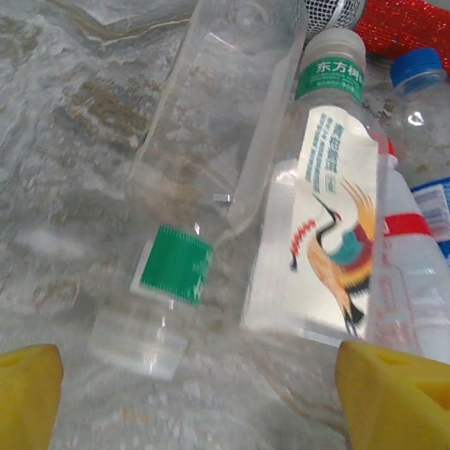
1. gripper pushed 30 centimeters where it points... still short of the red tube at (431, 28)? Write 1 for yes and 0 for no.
0
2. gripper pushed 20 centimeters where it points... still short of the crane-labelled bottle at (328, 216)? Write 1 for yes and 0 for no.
0
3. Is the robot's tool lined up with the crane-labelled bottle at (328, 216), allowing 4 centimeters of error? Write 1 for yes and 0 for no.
0
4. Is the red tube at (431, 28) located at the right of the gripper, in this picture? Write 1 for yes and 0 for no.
1
